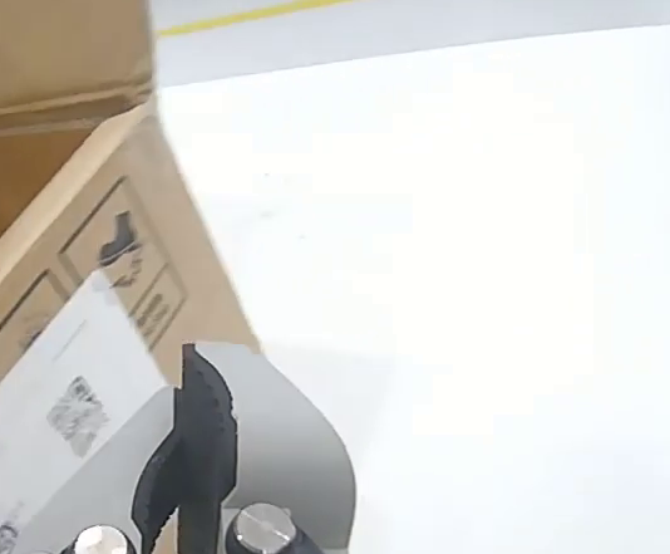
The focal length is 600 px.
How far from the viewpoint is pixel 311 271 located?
35.4 centimetres

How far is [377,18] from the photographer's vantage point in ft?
6.92

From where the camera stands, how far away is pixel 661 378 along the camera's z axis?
0.26 metres

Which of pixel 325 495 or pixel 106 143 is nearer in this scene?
pixel 325 495

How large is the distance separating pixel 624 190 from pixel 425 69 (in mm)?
189

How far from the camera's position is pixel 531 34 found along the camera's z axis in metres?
1.81

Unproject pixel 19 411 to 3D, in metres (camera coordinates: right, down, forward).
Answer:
(-0.076, 0.031, 0.131)

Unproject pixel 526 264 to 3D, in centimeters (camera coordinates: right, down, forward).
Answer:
(9.0, -0.5, 32.4)

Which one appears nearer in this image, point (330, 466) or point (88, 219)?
point (330, 466)

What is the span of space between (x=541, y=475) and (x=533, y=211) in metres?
0.15

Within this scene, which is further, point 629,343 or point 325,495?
point 629,343

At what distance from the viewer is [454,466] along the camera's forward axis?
0.822 ft

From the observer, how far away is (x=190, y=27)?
248.2 cm

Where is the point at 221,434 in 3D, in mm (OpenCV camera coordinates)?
(-19, 26, 98)

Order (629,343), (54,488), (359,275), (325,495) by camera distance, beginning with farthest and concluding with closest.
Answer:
(359,275) → (629,343) → (54,488) → (325,495)

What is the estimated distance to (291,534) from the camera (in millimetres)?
79

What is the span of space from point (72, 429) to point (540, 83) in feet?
1.25

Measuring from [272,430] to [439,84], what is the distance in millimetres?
404

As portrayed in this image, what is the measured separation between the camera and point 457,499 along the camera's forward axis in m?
0.24

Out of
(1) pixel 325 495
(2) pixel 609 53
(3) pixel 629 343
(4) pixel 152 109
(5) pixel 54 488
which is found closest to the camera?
(1) pixel 325 495

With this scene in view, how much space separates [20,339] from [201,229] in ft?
0.23

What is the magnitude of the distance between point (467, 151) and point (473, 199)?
0.153ft

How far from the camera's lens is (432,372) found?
0.29m
